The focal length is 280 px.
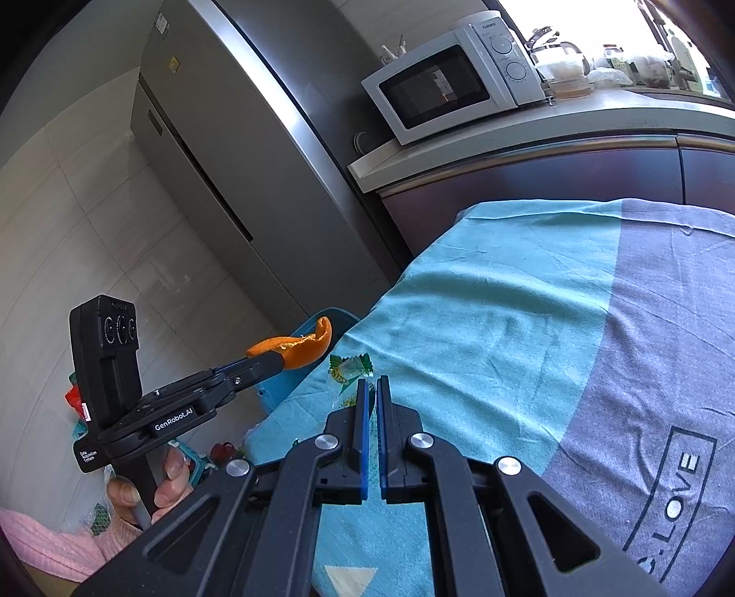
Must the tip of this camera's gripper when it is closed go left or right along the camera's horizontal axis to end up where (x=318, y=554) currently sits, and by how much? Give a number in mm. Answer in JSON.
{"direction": "left", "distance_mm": 35}

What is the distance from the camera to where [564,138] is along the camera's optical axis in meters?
0.33

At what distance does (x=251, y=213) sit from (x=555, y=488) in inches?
38.19

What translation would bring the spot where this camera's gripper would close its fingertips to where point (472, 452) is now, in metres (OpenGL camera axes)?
(0.059, -0.042, -0.015)

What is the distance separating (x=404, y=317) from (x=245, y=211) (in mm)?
805

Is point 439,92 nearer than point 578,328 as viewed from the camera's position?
No

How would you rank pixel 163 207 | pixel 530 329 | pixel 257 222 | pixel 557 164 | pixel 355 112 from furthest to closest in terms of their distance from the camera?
pixel 163 207 → pixel 257 222 → pixel 355 112 → pixel 557 164 → pixel 530 329

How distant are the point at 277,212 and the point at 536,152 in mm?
689

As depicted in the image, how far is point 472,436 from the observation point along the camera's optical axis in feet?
0.50

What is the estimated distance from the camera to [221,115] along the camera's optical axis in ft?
1.80

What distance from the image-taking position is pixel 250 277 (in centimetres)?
119.2

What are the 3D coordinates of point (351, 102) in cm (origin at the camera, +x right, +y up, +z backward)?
(-5.4, 63.3, -65.1)

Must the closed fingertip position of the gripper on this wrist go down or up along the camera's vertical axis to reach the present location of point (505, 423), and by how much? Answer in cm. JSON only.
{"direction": "down", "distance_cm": 2.6}

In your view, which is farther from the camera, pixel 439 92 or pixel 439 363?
pixel 439 92

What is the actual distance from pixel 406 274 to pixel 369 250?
1.369ft

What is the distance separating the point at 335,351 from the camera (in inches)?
11.66

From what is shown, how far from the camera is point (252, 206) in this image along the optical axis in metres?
0.80

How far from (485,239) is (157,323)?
1.37m

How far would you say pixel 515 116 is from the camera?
0.42m

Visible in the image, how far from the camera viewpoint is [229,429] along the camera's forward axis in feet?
4.29

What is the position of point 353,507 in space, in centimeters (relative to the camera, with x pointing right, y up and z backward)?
(-1.0, -12.4, -15.5)

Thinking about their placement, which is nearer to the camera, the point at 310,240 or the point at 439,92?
the point at 439,92

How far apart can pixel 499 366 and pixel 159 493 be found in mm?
264

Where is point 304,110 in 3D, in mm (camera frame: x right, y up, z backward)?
(-161, 512, -546)

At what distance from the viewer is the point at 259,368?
0.620 feet

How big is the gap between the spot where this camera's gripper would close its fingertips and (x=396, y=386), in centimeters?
8.9

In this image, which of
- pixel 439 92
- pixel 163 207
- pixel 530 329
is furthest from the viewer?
pixel 163 207
